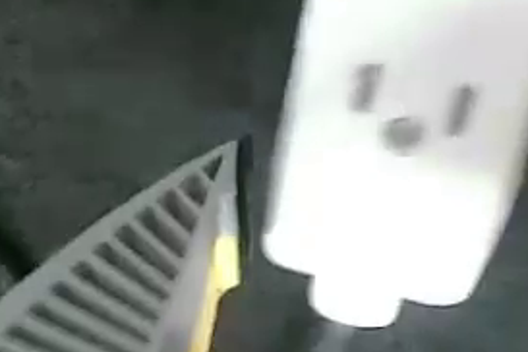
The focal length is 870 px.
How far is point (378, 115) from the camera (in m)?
0.125
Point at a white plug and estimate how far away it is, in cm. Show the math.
Pixel: (434, 29)
Edges: (287, 95), (525, 156)
Size in the image = √((525 − 287)² + (156 − 95)²) = 246 px
Physical size ≈ 3.5 cm
Depth = focal length × physical size ÷ size in the image = 870 × 3.5 ÷ 246 = 12.4 cm
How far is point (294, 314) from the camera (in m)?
0.168
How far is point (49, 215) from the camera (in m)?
0.178
